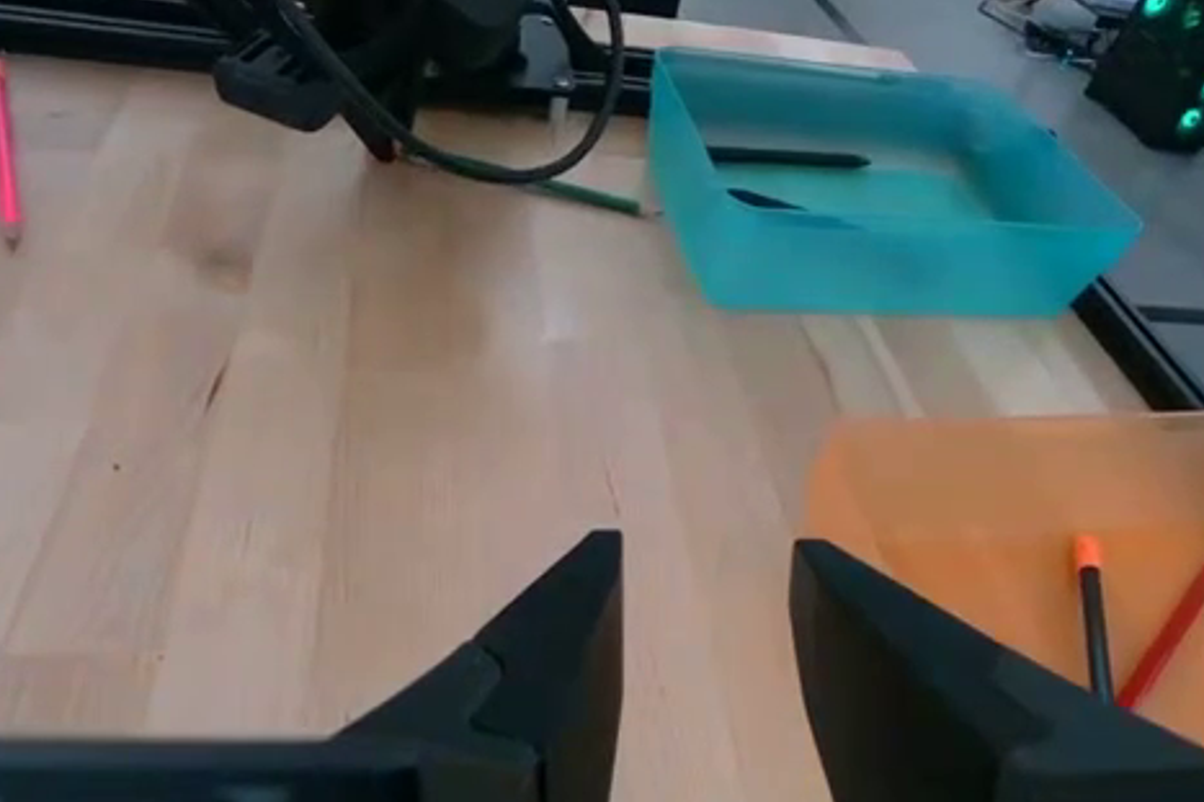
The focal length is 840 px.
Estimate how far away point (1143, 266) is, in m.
2.506
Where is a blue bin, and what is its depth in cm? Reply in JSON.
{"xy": [975, 228], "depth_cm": 44.5}
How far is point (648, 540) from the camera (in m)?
0.340
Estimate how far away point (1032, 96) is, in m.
3.367
